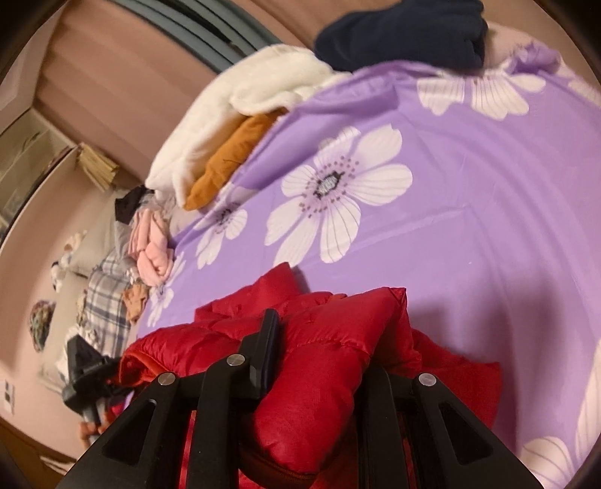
Let me know the depth of point x=124, y=147. Report lengths in m. No need to be exact. Digits only.
=> 1.15
For this photo, is point x=301, y=163 or point x=302, y=242 closer to the camera?
=> point x=302, y=242
What depth would a depth sensor at the camera report for point x=287, y=375 (m)? No need to be exact. Digits only.
=> 0.07
how far away is point x=307, y=74 from the camera in this shot
Report lengths in m. No need to be exact. Digits only.
=> 0.35
Point x=118, y=177 closer than point x=421, y=345?
=> no
How far is it from point x=287, y=375 over to point x=307, y=74 (m)? No need to be exact. Digits only.
=> 0.48
